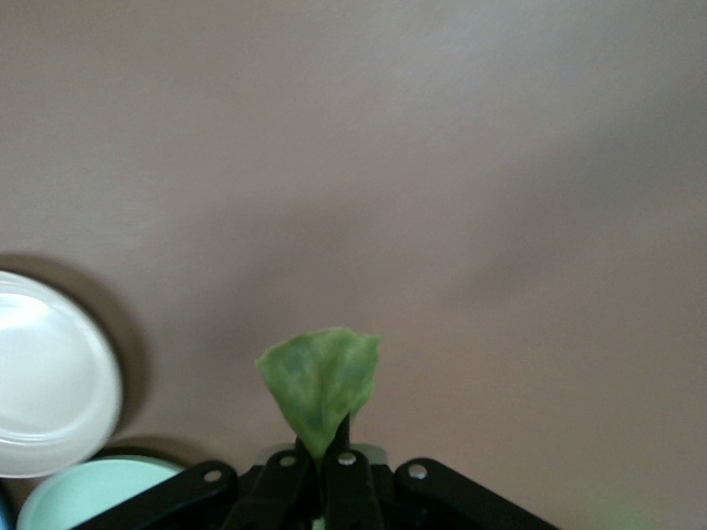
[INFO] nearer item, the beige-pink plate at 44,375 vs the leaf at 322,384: The leaf
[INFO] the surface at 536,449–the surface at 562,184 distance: 0.24 m
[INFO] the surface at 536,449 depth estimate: 0.40 m
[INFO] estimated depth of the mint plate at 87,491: 0.39 m
